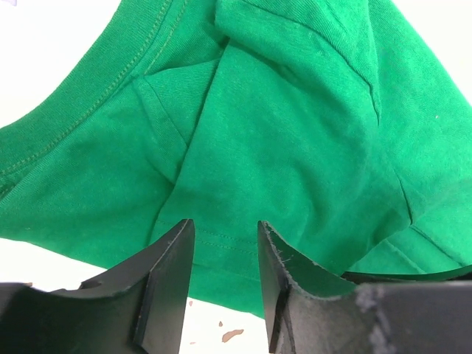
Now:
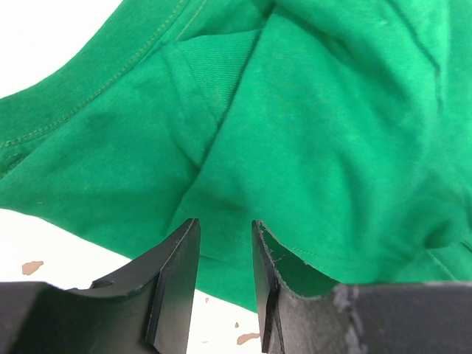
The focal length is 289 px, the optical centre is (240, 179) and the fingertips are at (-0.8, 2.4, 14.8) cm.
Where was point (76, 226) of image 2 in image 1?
[63, 247]
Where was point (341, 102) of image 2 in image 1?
[294, 117]
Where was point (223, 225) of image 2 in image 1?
[198, 231]
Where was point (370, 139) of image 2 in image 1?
[321, 147]
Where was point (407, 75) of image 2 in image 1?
[345, 94]
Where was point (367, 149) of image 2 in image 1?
[320, 156]
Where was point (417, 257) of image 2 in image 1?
[373, 246]
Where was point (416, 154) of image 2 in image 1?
[360, 158]
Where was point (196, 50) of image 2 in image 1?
[163, 82]
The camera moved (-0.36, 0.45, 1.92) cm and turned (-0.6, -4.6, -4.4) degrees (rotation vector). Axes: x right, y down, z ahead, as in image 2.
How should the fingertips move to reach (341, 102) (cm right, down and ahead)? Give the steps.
In image 1: (294, 117)
Lens distortion: small
Corrected for the turn = (294, 117) rotated by (0.6, 4.6, 4.4) degrees = (323, 118)
Parallax in x = 323 - 341 = -18 px
Pixels from centre = 323 - 240 = 83 px
Depth = (focal length * move right - pixels from centre * move ahead) / parallax = (289 * (-0.36) - 83 * 1.92) / (-18) = (-104.04 - 159.36) / (-18) = -263.4 / (-18) = 14.6 cm
Right of the camera = (x - centre x) * depth / focal length = (341 - 240) * 14.6 / 289 = 5.1 cm
Down from the camera = (y - centre y) * depth / focal length = (102 - 179) * 14.6 / 289 = -3.9 cm
Offset = (right, down, depth) - fingertips = (5.1, -3.9, 14.6) - (-0.8, 2.4, 14.8) = (5.9, -6.3, -0.2) cm
Is that point where the fingertips would close? no
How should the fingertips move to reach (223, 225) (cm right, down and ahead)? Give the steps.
In image 1: (198, 231)
Lens distortion: small
Corrected for the turn = (198, 231) rotated by (0.6, 4.6, 4.4) degrees = (218, 225)
Parallax in x = 218 - 223 = -5 px, too small to triangulate
Depth by eye: about 16.4 cm
Right of the camera = (x - centre x) * depth / focal length = (223 - 240) * 16.4 / 289 = -1.0 cm
Down from the camera = (y - centre y) * depth / focal length = (225 - 179) * 16.4 / 289 = 2.6 cm
Offset = (right, down, depth) - fingertips = (-1.0, 2.6, 16.4) - (-0.8, 2.4, 14.8) = (-0.2, 0.2, 1.6) cm
Is that point where the fingertips would close? maybe
